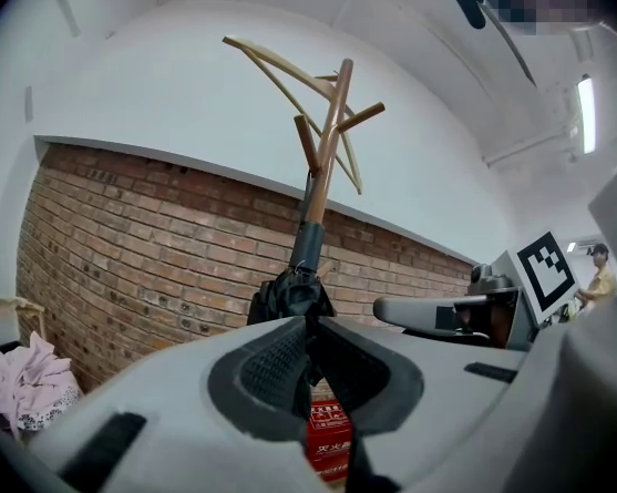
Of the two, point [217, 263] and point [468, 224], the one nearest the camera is point [217, 263].
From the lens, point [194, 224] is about 56.9cm away.
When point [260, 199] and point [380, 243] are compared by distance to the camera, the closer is point [260, 199].
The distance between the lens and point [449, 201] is 85.7cm.
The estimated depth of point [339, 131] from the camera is 25.6cm.
